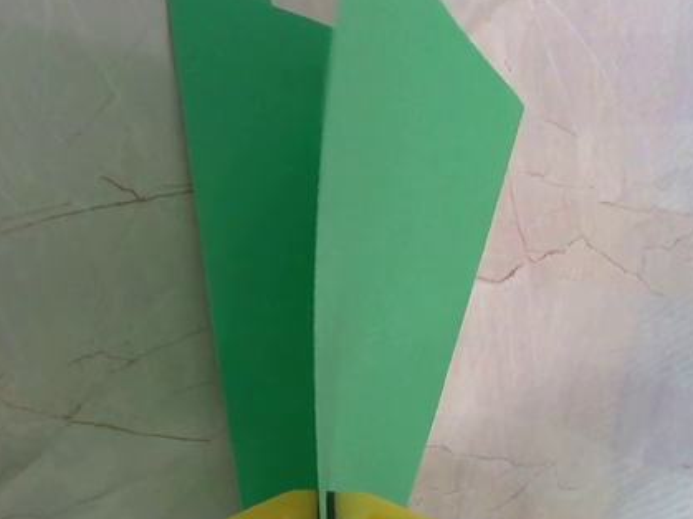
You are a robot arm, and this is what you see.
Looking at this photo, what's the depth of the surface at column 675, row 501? approximately 37 centimeters
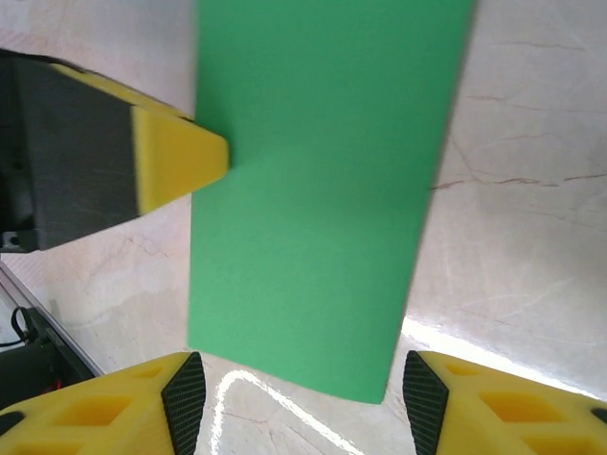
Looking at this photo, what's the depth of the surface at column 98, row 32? approximately 29 centimeters
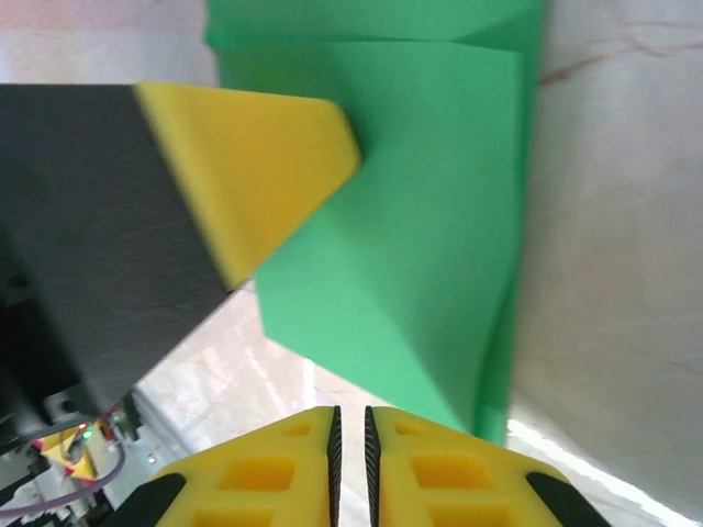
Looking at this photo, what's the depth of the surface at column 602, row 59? approximately 6 centimeters
